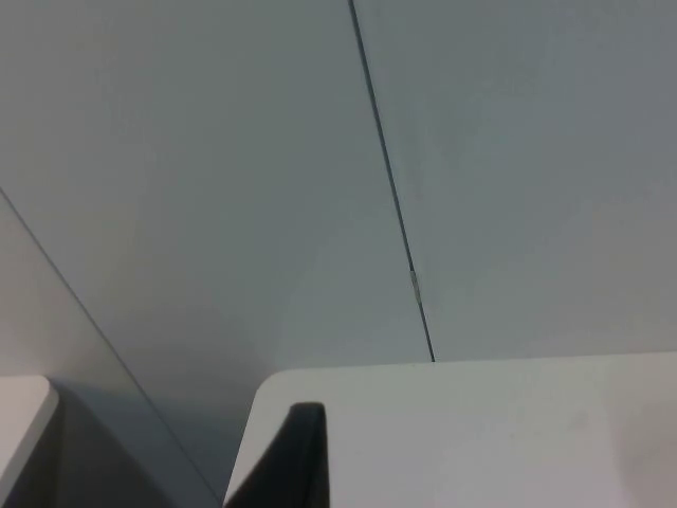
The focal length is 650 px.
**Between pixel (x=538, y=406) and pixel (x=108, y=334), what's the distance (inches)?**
19.7 in

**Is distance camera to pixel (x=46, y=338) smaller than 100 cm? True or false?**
True

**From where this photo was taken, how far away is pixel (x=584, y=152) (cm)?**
53.4 cm

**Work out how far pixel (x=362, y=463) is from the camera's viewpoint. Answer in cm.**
66.9 cm

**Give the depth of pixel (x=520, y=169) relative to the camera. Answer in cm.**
55.3 cm

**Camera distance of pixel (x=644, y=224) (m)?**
0.576 m

